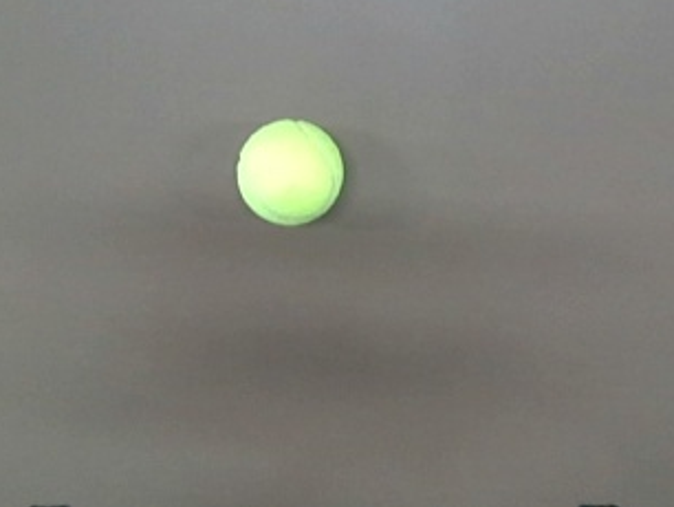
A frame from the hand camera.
3D distance between the spot at (9,20) and the ball at (289,170): 213 mm.
depth at the spot at (454,210): 575 mm.
distance camera to the ball at (289,170): 519 mm.
the spot at (9,20) depth estimate: 556 mm.
the spot at (606,457) camera distance: 617 mm.
Distance (the spot at (606,457), the spot at (245,278)): 289 mm.
